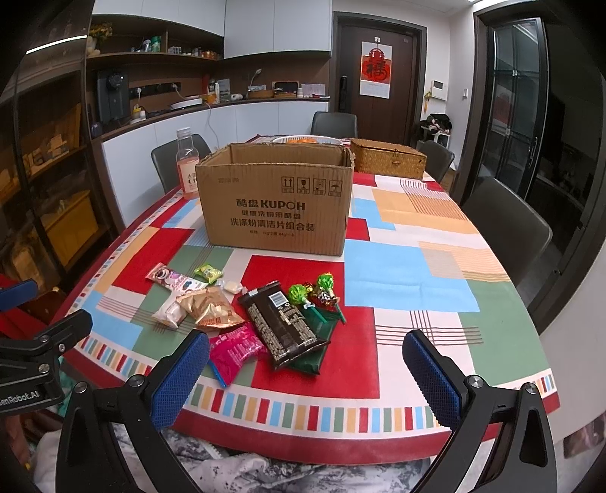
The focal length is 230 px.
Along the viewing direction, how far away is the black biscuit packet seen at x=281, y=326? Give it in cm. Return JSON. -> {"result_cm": 24.6}
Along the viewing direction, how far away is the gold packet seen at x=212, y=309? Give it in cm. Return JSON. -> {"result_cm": 24.4}
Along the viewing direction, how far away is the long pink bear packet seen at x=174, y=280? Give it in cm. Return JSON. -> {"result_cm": 31.1}
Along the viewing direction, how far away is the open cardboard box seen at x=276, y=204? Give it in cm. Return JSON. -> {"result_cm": 32.4}
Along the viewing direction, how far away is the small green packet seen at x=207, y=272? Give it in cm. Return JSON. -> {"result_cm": 32.4}
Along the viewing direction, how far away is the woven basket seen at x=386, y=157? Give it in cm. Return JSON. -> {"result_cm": 67.9}
